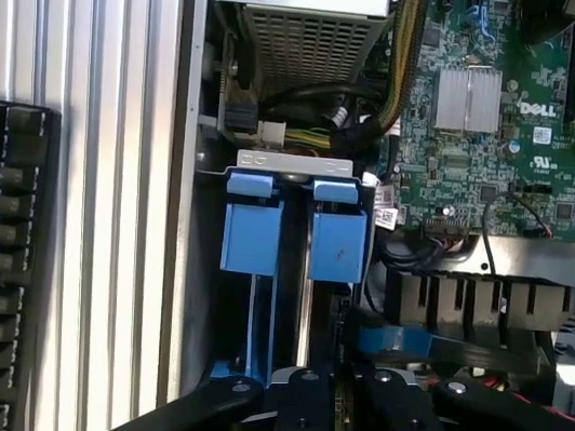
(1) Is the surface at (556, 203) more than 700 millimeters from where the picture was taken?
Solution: No.
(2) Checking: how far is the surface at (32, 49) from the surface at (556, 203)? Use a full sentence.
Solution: The surface at (556, 203) lies at a distance from the surface at (32, 49) of about 40.3 centimeters.
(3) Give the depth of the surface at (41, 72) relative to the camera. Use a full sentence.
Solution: The camera is separated from the surface at (41, 72) by 32.3 centimeters.
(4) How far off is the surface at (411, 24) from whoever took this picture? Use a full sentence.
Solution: The surface at (411, 24) lies at roughly 21.7 centimeters from the camera.
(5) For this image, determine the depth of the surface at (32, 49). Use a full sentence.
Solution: The estimated depth of the surface at (32, 49) from the camera is 32.2 centimeters.
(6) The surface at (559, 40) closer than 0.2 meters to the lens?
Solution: No.
